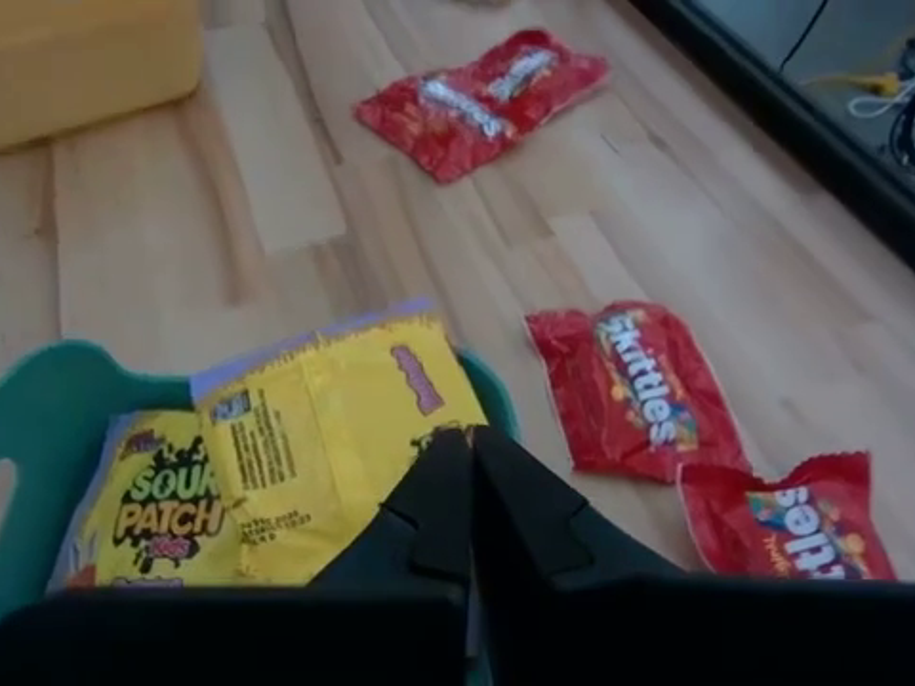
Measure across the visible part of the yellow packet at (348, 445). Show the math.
True span ≈ 7.6 cm
Edge pixels: (219, 486), (479, 404)
Apparent span = √((479 − 219)² + (486 − 404)²) = 273 px
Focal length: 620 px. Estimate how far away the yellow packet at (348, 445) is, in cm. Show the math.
Depth = focal length × true span / apparent span = 620 × 7.6 / 273 = 17.3 cm
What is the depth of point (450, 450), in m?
0.094
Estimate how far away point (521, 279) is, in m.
0.287
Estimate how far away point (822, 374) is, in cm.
26.0
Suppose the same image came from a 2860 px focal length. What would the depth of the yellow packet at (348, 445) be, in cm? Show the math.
Depth = focal length × true span / apparent span = 2860 × 7.6 / 273 = 79.6 cm
